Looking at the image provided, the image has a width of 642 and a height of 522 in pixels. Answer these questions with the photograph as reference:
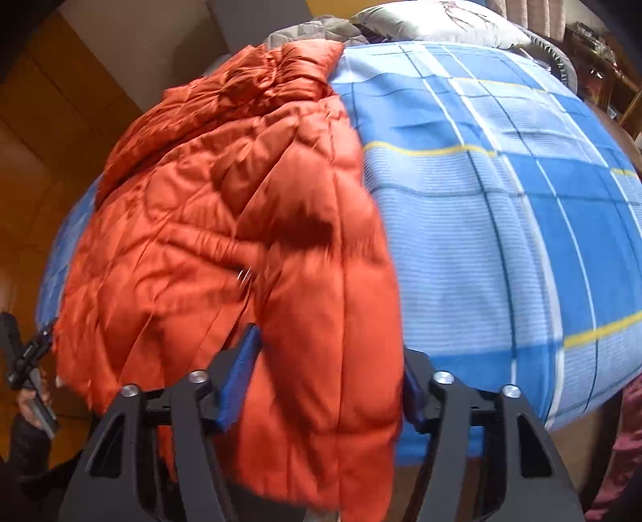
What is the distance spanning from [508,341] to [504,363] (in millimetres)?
13

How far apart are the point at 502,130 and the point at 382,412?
25.0cm

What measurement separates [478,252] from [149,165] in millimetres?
370

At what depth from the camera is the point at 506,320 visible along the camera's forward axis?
4.14 inches

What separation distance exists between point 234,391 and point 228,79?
0.351 meters

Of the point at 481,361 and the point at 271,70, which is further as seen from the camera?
the point at 271,70

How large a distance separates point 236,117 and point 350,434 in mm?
298

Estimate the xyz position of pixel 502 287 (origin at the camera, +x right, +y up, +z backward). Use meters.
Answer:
(0.104, -0.011, -0.112)

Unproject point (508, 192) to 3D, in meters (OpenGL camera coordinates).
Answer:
(0.136, 0.054, -0.133)

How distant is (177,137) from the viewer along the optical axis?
9.75 inches

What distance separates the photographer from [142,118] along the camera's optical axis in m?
0.281

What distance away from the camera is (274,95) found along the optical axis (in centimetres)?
21.6

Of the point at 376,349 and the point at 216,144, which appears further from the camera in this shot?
the point at 216,144

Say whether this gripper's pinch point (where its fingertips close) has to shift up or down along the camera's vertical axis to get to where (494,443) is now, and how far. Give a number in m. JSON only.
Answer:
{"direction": "down", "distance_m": 0.021}

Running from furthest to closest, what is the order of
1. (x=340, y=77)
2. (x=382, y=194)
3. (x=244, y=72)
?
(x=340, y=77) → (x=244, y=72) → (x=382, y=194)

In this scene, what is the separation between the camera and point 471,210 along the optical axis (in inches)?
5.41

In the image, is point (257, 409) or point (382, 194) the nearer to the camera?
point (257, 409)

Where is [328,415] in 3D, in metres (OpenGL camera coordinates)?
(0.004, -0.056, -0.084)

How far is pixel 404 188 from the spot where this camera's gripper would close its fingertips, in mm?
114

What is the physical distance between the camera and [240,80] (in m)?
0.219

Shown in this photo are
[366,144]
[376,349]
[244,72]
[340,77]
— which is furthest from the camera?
[340,77]

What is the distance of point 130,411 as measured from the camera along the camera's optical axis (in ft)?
0.166

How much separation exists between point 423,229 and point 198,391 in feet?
0.471

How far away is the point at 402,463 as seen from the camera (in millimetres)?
106

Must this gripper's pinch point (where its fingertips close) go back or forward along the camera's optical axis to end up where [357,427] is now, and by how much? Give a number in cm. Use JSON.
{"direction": "back", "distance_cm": 4.8}

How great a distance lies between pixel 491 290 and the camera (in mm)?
114

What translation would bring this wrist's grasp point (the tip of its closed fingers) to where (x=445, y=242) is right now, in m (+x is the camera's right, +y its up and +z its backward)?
(0.075, 0.052, -0.006)
